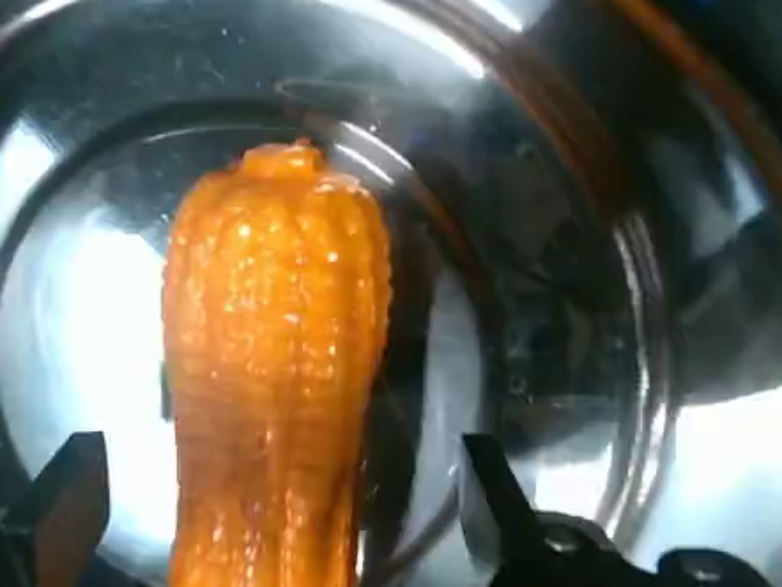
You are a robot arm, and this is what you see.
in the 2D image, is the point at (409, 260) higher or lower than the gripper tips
Higher.
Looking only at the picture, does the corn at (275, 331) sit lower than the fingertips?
No.
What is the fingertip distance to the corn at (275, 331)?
48 mm.
